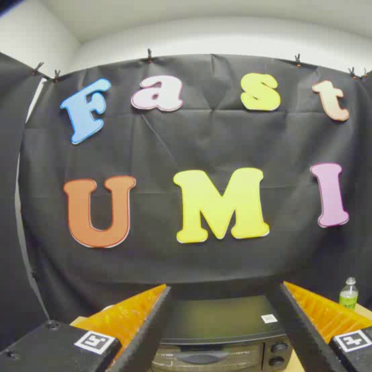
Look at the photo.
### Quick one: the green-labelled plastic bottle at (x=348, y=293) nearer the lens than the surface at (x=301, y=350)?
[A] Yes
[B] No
B

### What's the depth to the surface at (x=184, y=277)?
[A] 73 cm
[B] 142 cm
A

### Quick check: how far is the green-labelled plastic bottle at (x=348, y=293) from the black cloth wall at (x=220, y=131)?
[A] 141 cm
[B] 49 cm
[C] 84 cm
C

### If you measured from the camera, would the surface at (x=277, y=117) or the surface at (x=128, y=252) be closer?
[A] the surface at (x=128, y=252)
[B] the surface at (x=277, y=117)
A

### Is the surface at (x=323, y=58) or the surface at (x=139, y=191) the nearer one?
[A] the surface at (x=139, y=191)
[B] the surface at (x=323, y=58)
A

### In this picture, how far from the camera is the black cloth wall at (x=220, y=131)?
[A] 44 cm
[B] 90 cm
B

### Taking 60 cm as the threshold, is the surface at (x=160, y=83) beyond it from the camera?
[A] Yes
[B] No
A

